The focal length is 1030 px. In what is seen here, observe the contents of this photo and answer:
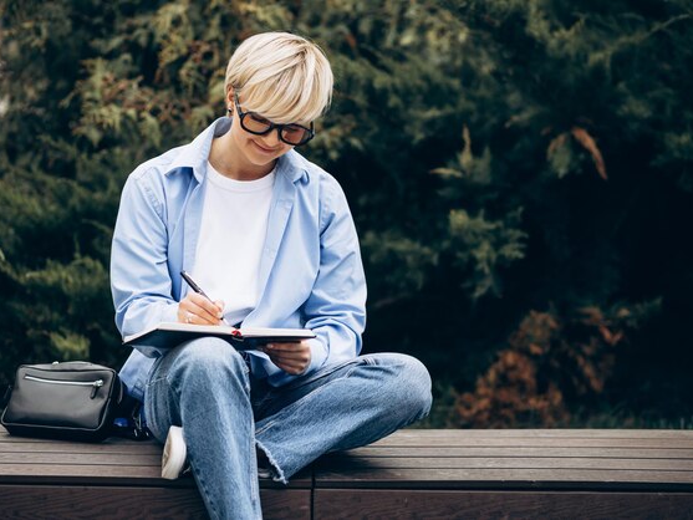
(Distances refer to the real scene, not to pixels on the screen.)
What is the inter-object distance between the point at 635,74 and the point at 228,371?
251cm

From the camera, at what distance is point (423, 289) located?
15.4ft

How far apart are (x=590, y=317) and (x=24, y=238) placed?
244 centimetres

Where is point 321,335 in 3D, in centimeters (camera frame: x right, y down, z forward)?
(-7, 21, 292)

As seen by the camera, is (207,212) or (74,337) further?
(74,337)

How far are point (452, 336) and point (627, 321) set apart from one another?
82 centimetres

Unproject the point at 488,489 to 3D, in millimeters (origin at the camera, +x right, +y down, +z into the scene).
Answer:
(372, 601, 2709)

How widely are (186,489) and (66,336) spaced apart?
1671mm

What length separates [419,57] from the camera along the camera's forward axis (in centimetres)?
488

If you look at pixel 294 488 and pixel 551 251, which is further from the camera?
pixel 551 251

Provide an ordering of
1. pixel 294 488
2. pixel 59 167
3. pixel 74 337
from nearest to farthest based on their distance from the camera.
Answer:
pixel 294 488 → pixel 74 337 → pixel 59 167

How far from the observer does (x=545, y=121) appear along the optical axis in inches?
170

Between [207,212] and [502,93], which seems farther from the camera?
[502,93]

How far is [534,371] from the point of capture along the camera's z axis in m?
4.46

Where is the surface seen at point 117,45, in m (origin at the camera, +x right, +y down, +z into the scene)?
(-1.10, -1.03, 4.96)

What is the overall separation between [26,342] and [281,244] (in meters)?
1.72

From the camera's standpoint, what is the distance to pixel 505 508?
2713mm

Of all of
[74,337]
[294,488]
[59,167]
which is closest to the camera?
[294,488]

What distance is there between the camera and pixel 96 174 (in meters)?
4.45

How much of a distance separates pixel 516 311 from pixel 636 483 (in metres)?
2.05

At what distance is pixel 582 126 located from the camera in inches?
170

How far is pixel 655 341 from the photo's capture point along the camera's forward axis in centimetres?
476

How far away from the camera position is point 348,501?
2.69 metres
